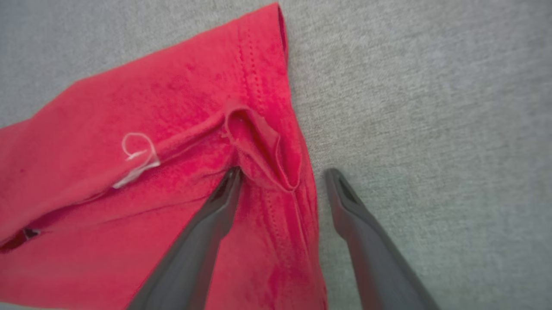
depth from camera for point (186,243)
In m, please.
0.065 metres, roughly.
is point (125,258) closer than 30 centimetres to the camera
yes
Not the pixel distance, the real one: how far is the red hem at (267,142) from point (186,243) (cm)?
Straight line: 4.9 centimetres.
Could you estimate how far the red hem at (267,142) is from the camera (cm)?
About 9.2 centimetres from the camera.
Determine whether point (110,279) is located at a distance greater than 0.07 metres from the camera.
yes
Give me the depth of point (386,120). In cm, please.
Somewhere near 8.5 centimetres.
